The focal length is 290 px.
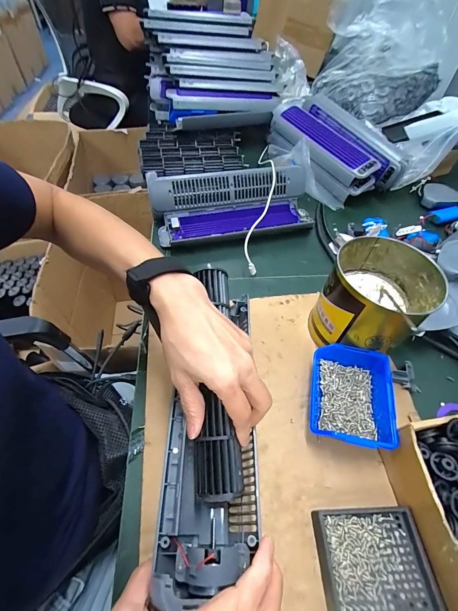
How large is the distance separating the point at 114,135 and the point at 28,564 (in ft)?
4.301

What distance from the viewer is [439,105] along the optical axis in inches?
25.50

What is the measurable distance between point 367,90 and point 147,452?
83.0 centimetres

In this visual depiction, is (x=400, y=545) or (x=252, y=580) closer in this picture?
(x=252, y=580)

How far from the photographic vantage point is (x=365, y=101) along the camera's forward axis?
26.25 inches

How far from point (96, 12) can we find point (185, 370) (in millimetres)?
1409

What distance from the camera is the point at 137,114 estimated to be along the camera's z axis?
1198 millimetres

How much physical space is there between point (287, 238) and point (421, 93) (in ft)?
1.708

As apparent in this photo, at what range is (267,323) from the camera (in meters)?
0.421

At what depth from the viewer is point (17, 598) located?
0.904 feet

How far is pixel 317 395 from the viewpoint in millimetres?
355

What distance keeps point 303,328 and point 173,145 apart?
1.716 feet

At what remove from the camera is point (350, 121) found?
1.938 ft

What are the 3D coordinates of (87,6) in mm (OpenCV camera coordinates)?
(-518, -1090, 1062)

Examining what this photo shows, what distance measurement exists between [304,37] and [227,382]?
1.073 m

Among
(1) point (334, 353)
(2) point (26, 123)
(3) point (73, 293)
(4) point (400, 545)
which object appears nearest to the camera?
(4) point (400, 545)

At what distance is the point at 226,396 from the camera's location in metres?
0.237

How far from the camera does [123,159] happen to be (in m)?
1.223

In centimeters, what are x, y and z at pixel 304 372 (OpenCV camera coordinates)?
(9.8, 8.7, 37.7)

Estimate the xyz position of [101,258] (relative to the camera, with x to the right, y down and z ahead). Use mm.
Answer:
(-129, -48, 295)

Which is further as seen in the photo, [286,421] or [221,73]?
[221,73]

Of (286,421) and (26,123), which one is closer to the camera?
(286,421)

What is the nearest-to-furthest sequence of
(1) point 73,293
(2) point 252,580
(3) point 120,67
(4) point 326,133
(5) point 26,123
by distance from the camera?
(2) point 252,580 < (4) point 326,133 < (1) point 73,293 < (3) point 120,67 < (5) point 26,123
